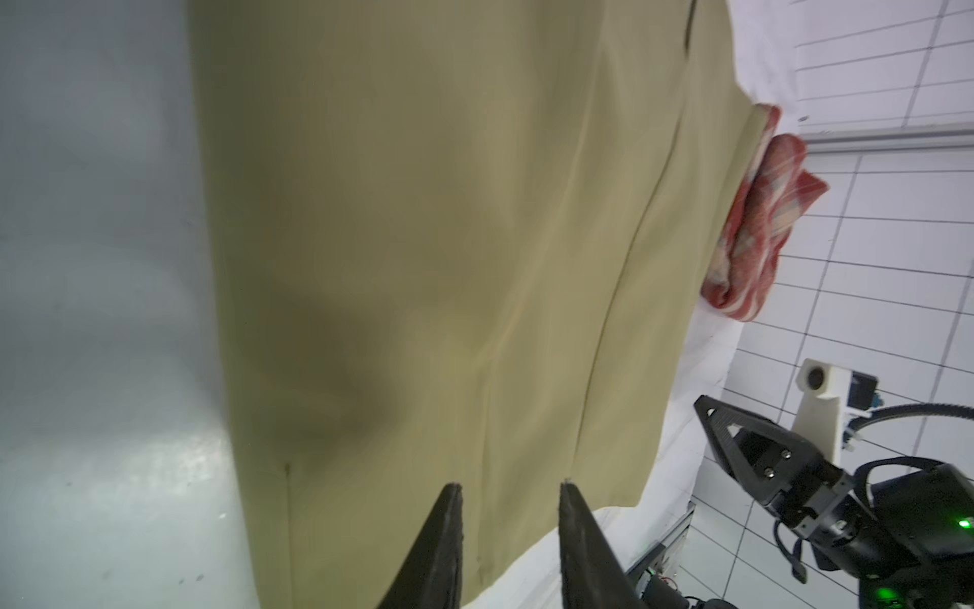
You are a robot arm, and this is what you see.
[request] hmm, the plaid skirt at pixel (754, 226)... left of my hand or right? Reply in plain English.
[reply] In the photo, the plaid skirt at pixel (754, 226) is found to the right of the gripper.
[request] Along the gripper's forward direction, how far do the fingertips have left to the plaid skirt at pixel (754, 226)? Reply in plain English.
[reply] Measured along the approach axis, the fingertips are short of the plaid skirt at pixel (754, 226) by 321 mm.
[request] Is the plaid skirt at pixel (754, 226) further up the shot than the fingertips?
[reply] Yes.
